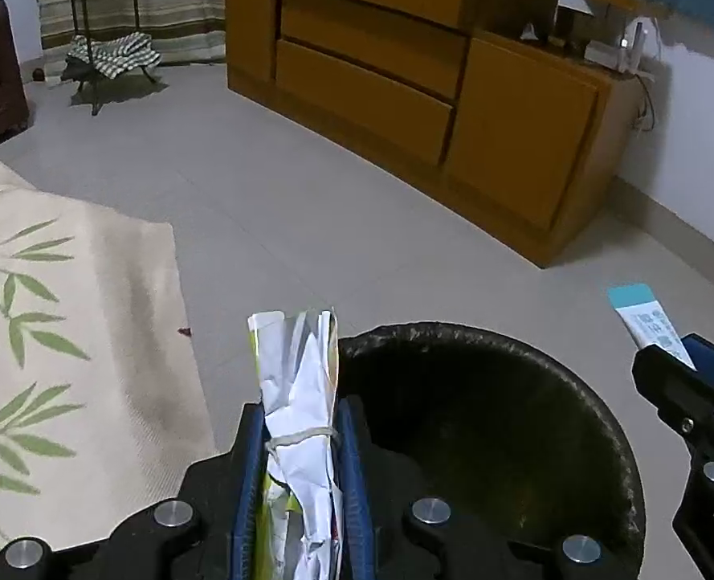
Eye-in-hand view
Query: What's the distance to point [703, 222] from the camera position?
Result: I'd say 1.255 meters.
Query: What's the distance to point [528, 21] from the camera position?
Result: I'd say 1.059 meters.
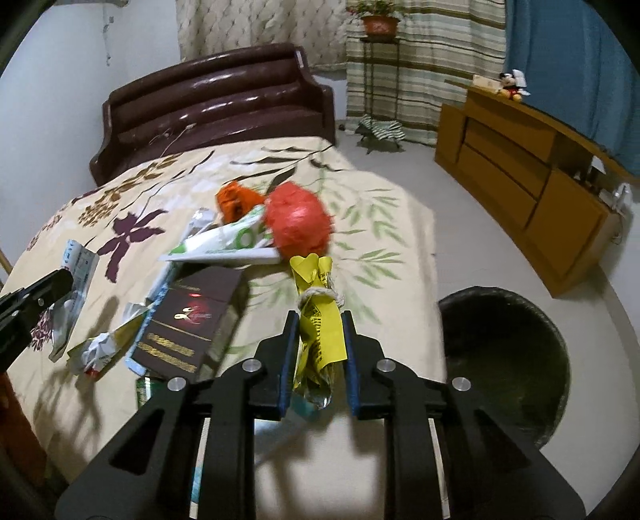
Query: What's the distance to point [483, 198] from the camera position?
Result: I'd say 1.216 meters.
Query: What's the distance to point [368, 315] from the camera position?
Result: I'd say 0.155 meters.
